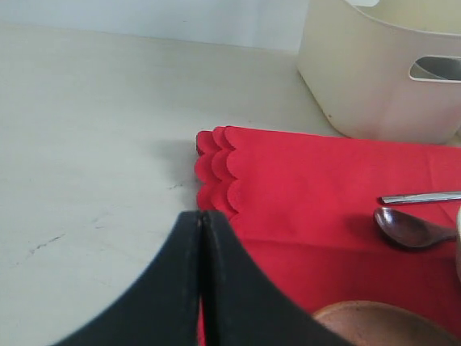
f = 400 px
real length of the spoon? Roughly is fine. around 6 cm
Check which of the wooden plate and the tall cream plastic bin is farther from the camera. the tall cream plastic bin
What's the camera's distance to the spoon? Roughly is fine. around 35 cm
